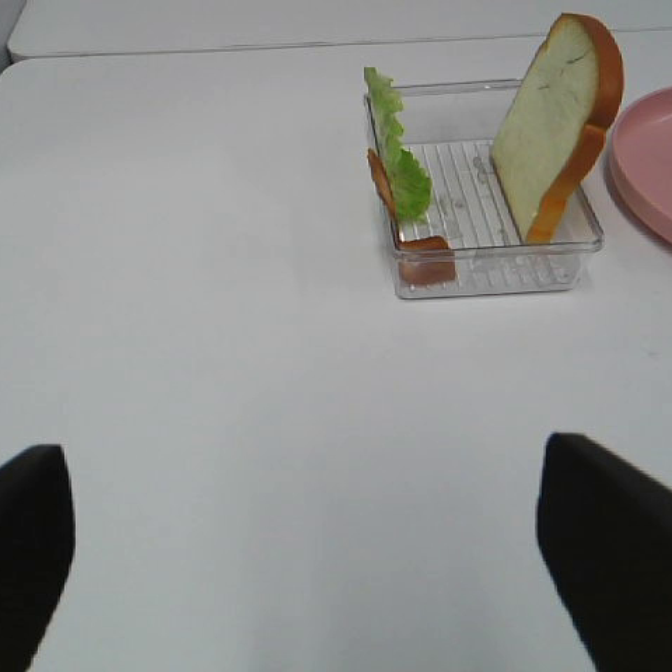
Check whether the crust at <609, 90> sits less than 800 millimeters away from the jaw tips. Yes.
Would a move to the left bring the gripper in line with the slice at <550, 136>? No.
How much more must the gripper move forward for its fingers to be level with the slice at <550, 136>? About 371 millimeters along the axis.
